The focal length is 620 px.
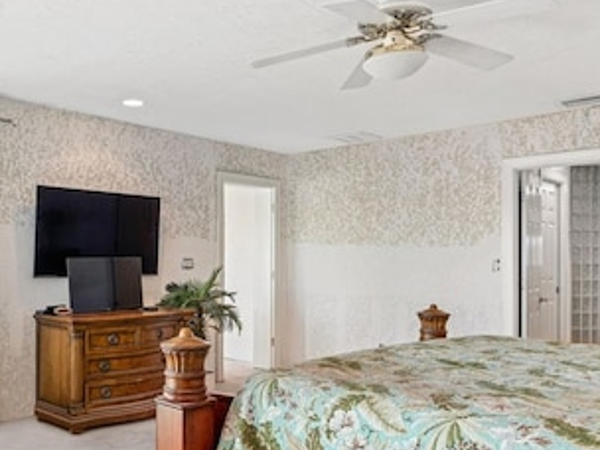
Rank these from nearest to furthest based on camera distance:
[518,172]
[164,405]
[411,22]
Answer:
1. [164,405]
2. [411,22]
3. [518,172]

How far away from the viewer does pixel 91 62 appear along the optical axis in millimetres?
3688

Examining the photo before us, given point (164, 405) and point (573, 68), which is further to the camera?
point (573, 68)

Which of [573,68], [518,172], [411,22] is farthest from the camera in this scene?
[518,172]

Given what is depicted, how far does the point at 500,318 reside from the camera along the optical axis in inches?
222

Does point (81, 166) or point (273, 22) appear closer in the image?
point (273, 22)

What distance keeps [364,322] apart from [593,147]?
2478mm

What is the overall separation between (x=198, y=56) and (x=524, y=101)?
2.61 meters

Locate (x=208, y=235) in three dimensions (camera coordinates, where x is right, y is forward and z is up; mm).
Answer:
(-923, 6118, -109)

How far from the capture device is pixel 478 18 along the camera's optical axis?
8.91 feet

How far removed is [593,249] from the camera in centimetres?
760

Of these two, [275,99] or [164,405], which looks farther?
[275,99]

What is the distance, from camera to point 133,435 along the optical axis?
4.15m

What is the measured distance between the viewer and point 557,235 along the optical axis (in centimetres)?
657

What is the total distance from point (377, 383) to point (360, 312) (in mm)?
4444

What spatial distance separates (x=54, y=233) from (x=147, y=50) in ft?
6.06

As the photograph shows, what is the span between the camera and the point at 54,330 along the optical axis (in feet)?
14.2

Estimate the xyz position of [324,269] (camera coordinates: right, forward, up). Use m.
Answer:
(0.22, 6.79, -0.48)

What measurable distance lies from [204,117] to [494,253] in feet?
8.89

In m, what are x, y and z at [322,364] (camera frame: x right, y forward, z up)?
(0.08, 2.48, -0.55)

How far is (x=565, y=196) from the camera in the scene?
22.0 feet

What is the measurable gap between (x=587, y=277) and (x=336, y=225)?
2.79 metres

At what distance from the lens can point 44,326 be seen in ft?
14.5
